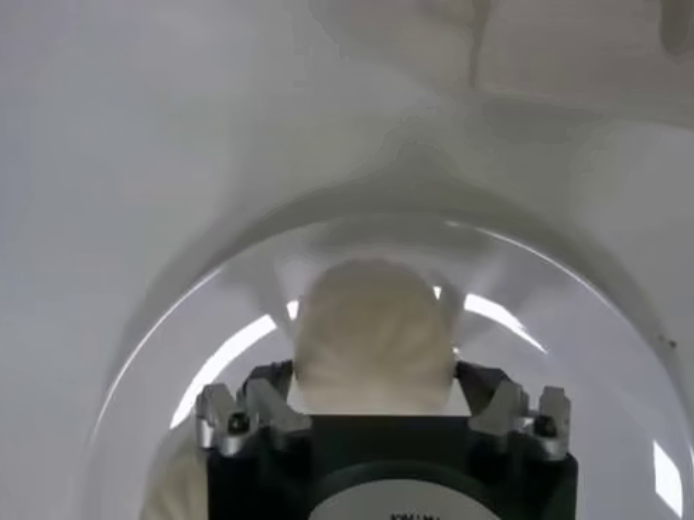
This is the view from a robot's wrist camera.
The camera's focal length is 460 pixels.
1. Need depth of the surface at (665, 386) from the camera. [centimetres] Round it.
22 cm
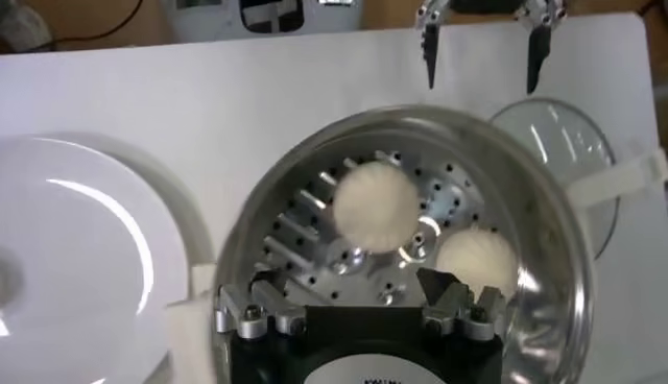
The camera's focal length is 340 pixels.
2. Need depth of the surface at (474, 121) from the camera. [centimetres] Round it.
26 cm
